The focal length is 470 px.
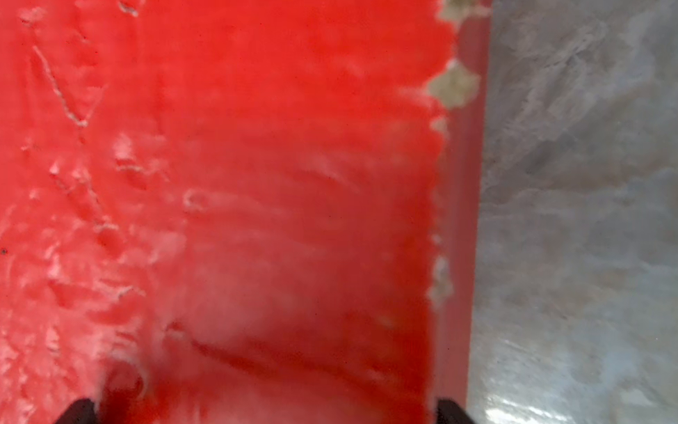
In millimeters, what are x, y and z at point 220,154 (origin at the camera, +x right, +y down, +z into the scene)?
(-20, -9, 75)

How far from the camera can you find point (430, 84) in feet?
0.204

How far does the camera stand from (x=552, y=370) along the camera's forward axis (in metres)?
0.173

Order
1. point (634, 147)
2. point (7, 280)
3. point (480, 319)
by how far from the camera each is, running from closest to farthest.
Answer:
point (7, 280) → point (634, 147) → point (480, 319)

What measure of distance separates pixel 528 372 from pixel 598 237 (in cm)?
4.8

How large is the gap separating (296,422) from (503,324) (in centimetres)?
11.5

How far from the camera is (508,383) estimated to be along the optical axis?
0.178 meters

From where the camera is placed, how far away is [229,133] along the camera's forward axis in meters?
0.074

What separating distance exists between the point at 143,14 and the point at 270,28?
2.6 cm

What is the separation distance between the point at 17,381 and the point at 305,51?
0.325 feet

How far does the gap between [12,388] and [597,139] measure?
176mm

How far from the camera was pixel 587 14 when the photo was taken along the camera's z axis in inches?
6.02

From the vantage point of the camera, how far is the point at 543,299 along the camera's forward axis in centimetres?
17.0

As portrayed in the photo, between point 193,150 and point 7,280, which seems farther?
point 7,280

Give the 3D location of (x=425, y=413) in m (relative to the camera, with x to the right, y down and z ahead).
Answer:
(0.012, 0.027, 0.073)

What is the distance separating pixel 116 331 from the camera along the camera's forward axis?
3.56 inches

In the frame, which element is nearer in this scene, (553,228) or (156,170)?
(156,170)

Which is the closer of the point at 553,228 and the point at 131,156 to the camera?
the point at 131,156

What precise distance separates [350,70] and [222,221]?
32 mm

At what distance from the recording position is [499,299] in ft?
0.574

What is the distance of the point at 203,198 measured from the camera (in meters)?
0.078

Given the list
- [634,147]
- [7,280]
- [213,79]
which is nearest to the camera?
[213,79]

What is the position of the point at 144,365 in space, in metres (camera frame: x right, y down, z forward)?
(-0.038, 0.027, 0.089)
